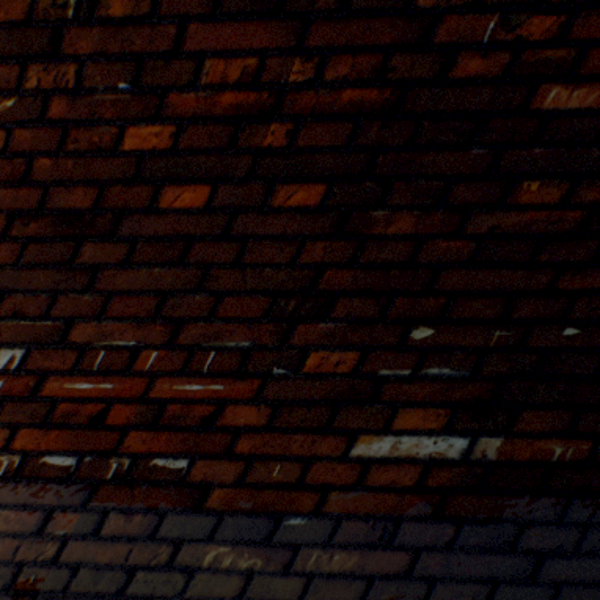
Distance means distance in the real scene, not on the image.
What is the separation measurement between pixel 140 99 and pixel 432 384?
1202mm

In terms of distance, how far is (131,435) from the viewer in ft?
4.88

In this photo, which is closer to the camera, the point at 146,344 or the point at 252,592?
the point at 252,592

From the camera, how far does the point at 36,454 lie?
1486 millimetres

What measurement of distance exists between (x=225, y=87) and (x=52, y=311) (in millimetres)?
857

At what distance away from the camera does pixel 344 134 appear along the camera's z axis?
61.0 inches

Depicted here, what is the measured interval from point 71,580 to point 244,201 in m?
1.25

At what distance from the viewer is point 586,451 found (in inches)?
56.2

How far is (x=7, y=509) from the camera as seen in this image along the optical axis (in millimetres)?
1450

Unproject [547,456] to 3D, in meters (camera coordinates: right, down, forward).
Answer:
(0.72, 0.46, 1.43)

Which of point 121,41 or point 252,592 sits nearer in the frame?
point 252,592

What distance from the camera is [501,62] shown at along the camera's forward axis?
4.92 ft

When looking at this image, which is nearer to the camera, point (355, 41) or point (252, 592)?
point (252, 592)

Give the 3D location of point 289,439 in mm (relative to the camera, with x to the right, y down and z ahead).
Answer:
(-31, 427, 1467)

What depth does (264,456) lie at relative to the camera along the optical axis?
1.46 meters

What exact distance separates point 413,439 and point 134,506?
87 centimetres

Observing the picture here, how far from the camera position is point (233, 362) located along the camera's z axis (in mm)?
1526

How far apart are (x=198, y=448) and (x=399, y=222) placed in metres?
0.91

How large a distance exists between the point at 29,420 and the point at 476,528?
1392mm

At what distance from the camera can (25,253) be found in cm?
160

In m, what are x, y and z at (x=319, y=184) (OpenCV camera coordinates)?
(0.06, -0.33, 1.56)
